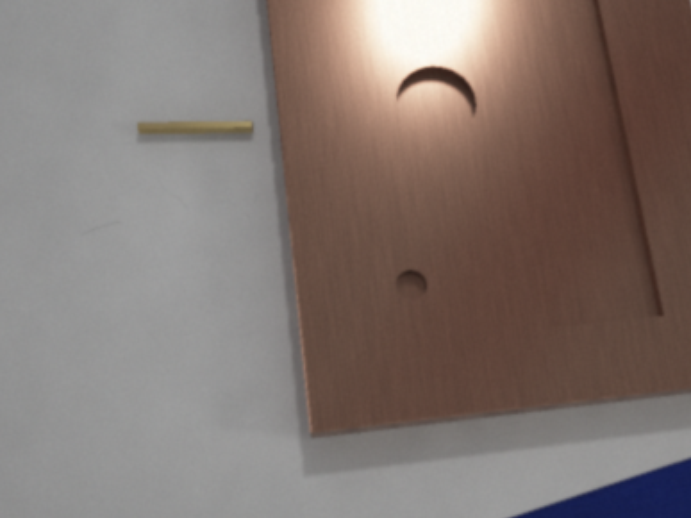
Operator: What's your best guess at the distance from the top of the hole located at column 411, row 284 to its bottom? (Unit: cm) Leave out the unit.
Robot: 0.4
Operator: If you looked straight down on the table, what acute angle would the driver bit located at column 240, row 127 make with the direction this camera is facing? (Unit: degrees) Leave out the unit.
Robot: 84
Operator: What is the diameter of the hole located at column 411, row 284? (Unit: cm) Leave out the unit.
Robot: 1.0
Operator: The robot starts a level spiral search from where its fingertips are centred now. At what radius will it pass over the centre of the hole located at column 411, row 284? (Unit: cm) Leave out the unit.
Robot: 9.2
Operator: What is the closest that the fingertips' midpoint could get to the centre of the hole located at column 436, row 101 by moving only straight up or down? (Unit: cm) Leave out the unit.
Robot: 15.9
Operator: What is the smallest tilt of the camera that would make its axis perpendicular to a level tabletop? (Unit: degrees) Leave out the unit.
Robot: 20
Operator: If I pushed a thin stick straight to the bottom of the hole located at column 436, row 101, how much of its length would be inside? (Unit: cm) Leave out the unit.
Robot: 0.5
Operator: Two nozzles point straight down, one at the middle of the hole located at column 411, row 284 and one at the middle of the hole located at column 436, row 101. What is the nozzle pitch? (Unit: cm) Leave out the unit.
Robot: 6.7
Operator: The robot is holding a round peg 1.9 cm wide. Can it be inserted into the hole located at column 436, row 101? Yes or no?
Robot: yes
